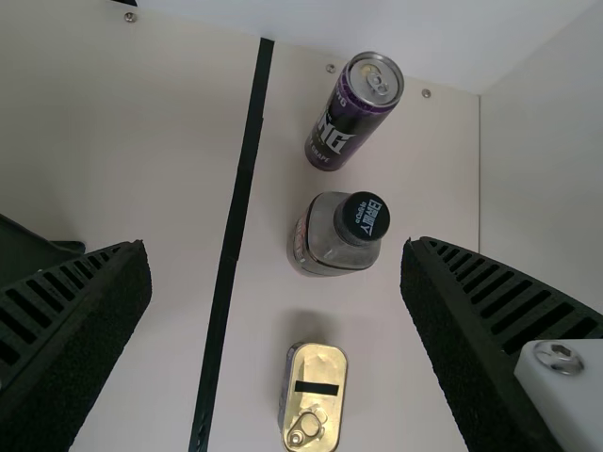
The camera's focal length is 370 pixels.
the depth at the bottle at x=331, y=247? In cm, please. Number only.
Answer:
29.9
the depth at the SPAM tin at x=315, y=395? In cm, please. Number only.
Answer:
35.2
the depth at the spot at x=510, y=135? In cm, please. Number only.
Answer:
46.4
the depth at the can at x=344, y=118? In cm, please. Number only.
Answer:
34.2
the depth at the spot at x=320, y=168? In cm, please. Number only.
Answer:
44.9
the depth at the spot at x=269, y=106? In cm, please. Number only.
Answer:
46.0
